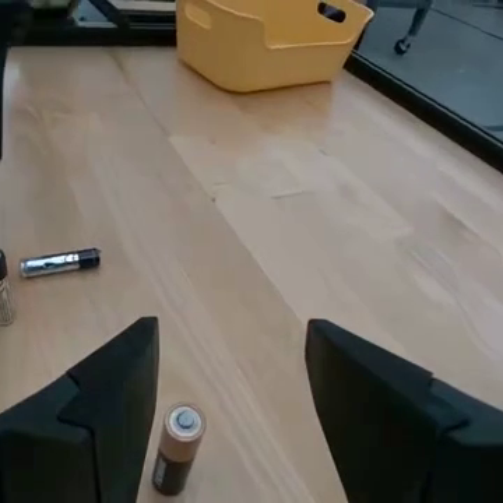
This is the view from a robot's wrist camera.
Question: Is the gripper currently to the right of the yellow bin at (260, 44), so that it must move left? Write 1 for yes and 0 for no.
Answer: 0

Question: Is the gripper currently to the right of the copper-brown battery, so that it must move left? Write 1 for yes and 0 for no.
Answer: 1

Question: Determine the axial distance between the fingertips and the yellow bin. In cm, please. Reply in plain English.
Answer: 37.8 centimetres along the approach axis.

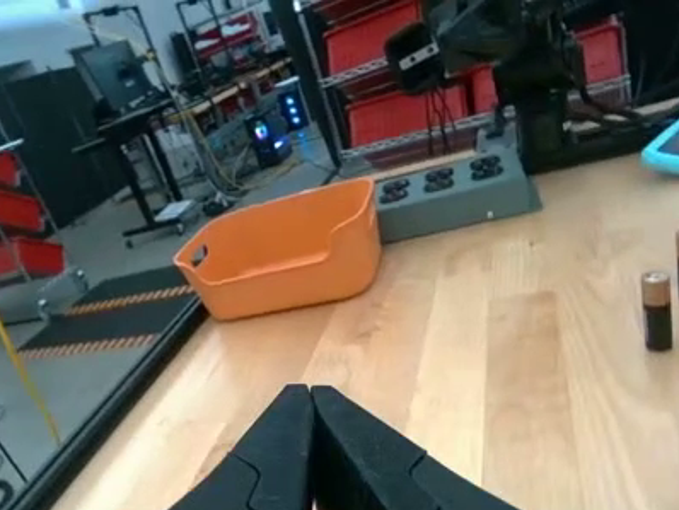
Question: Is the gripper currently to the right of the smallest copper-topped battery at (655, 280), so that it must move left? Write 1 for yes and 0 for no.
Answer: 0

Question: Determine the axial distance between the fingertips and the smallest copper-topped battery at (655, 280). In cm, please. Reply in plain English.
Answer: 20.3 centimetres along the approach axis.

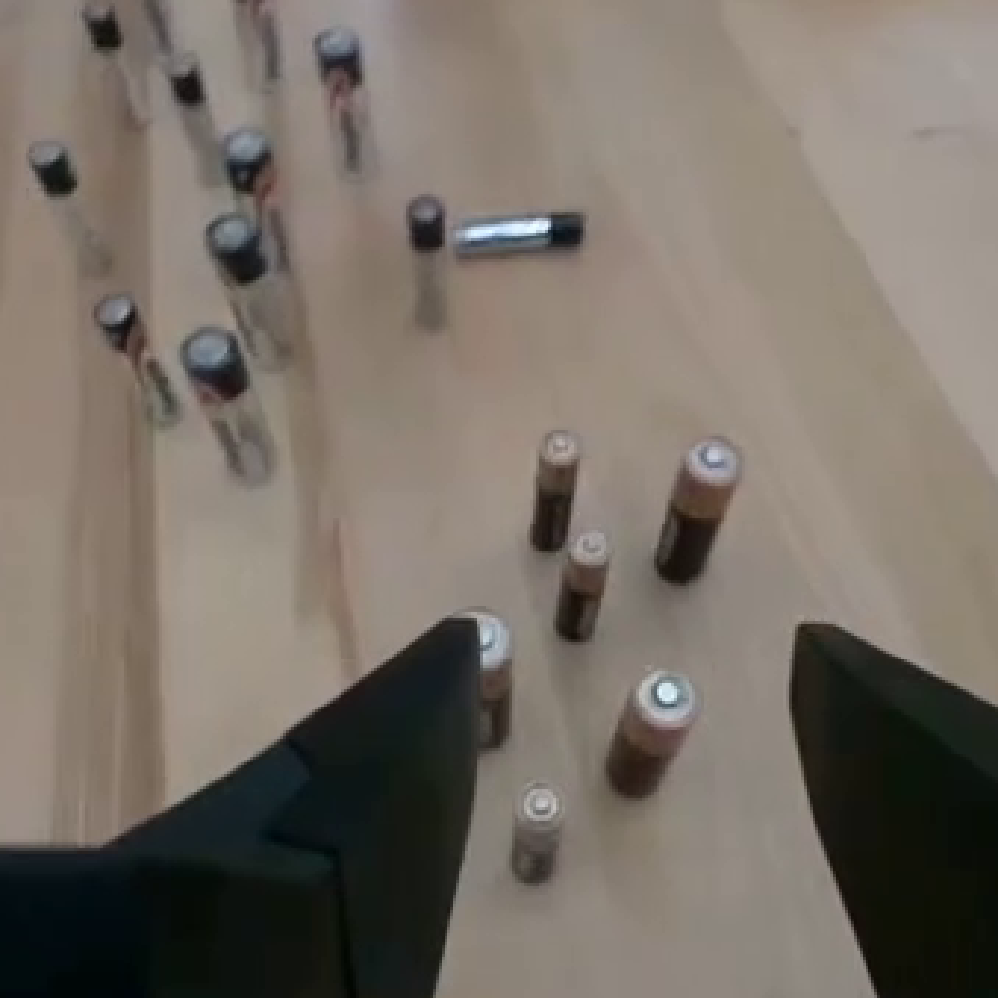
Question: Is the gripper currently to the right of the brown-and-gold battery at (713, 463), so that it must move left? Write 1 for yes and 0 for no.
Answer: 0

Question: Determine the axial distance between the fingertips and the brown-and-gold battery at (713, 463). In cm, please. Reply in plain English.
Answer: 10.8 centimetres along the approach axis.

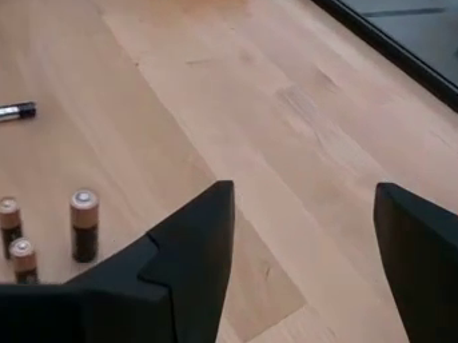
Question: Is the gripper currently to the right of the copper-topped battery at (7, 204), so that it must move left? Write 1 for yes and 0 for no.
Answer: 1

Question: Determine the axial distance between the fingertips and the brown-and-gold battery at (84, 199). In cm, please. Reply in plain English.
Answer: 9.0 centimetres along the approach axis.

